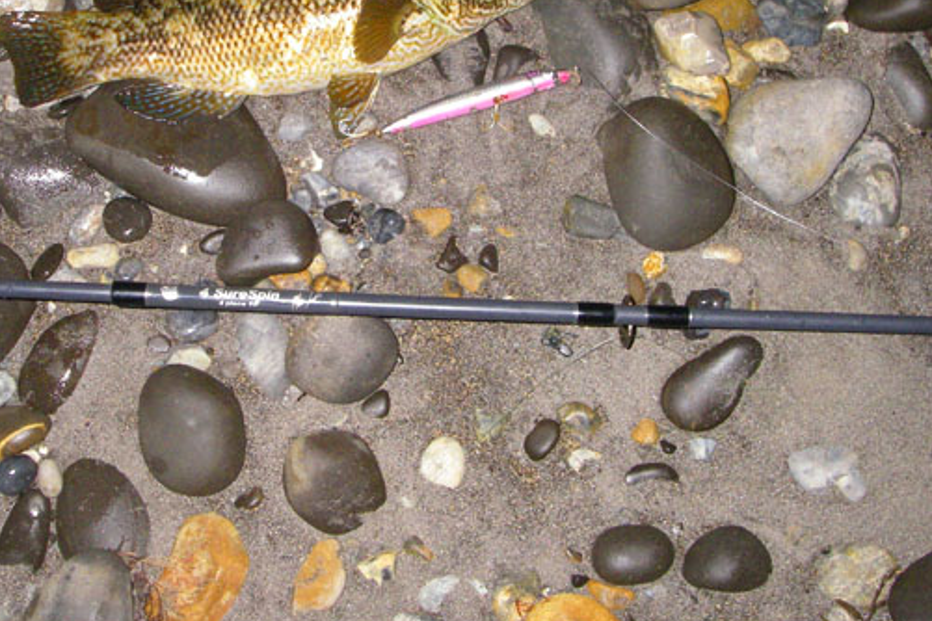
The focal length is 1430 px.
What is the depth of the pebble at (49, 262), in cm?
94.0
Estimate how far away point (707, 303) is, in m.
0.848
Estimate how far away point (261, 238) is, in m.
0.880
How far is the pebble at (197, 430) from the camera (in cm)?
87.3
